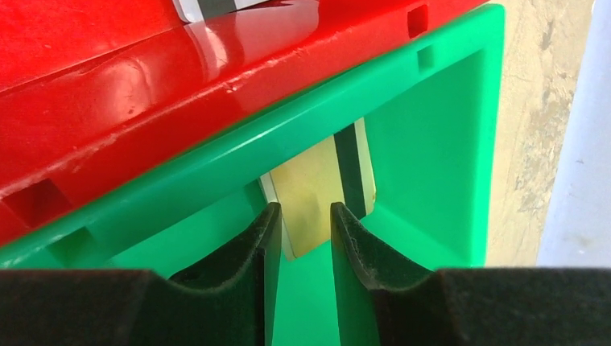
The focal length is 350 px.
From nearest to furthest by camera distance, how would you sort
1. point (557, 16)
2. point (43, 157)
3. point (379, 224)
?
point (43, 157) < point (379, 224) < point (557, 16)

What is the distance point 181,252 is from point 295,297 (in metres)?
0.057

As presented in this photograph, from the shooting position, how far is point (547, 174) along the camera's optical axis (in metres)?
0.370

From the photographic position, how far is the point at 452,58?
0.315ft

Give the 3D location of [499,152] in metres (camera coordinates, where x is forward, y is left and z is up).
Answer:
(0.294, -0.165, 0.017)

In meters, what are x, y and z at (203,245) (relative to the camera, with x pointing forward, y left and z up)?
(0.165, 0.048, -0.034)

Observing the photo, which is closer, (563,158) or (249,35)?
(249,35)

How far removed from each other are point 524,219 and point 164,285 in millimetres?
430

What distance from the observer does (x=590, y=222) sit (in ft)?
1.332

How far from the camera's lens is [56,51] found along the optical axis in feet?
0.360

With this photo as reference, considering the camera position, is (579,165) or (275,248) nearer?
(275,248)

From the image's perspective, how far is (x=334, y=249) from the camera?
122 mm

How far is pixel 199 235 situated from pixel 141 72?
0.093 meters

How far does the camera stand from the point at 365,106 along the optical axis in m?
0.085

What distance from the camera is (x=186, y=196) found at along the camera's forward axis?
6.9 centimetres

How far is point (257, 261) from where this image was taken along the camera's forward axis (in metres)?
0.085

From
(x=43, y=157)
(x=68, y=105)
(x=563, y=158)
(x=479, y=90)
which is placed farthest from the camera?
(x=563, y=158)

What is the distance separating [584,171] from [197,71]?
1.512 ft

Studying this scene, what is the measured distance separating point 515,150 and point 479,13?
0.254 metres

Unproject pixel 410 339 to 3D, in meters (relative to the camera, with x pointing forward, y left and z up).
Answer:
(0.046, -0.014, -0.022)

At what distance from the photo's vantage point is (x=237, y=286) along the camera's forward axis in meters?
0.061

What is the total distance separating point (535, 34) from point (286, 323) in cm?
27.0

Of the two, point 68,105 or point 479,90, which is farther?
point 479,90
